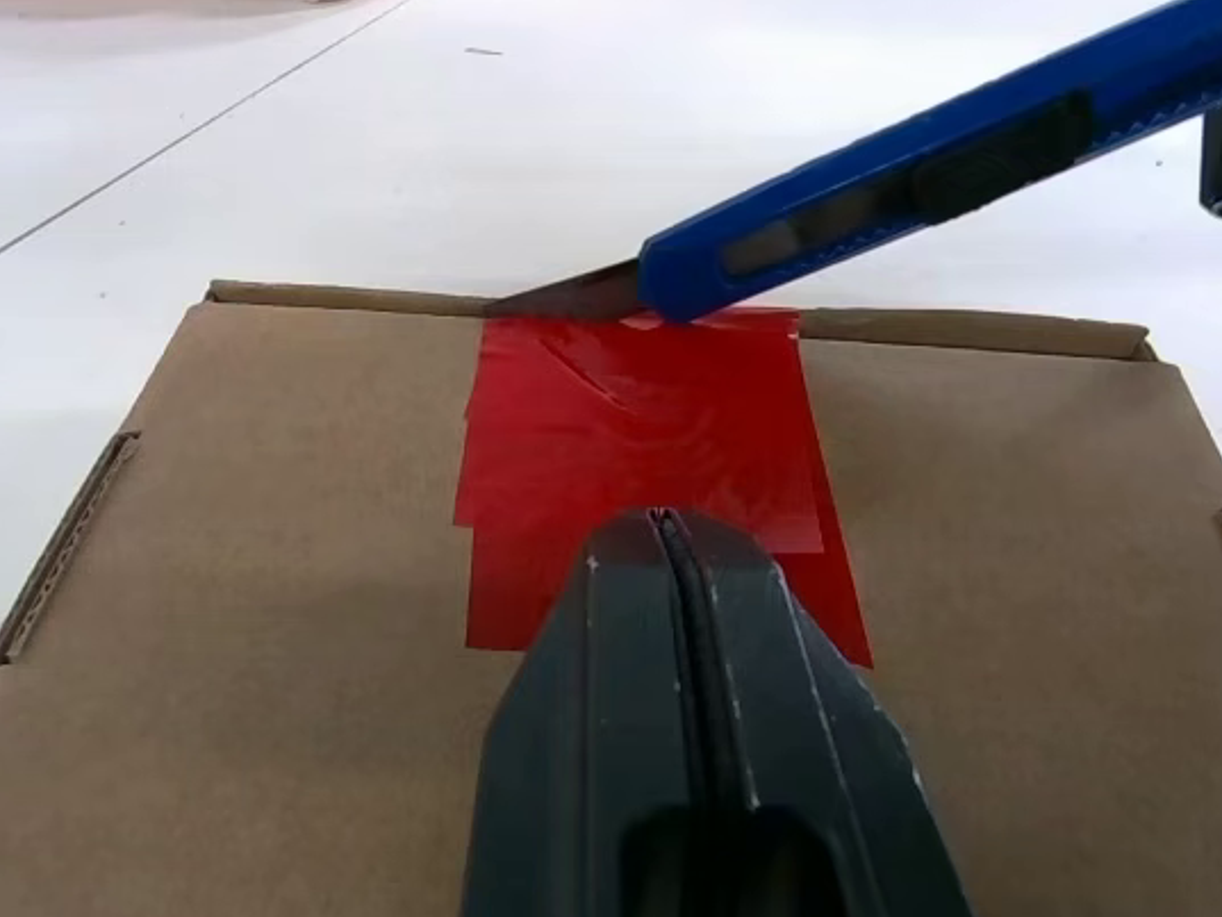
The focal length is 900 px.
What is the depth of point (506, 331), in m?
0.132
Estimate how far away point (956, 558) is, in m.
0.107
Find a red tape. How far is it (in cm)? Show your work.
Pixel: (638, 426)
Opposite edges: (455, 499), (828, 486)
Size in the image = sqrt((828 - 455)^2 + (499 - 486)^2) = 373 px
True size ≈ 4.7 cm
Distance from the camera = focal length * true size / size in the image = 900 * 4.7 / 373 = 11.3 cm
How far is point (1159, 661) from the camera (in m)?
0.099
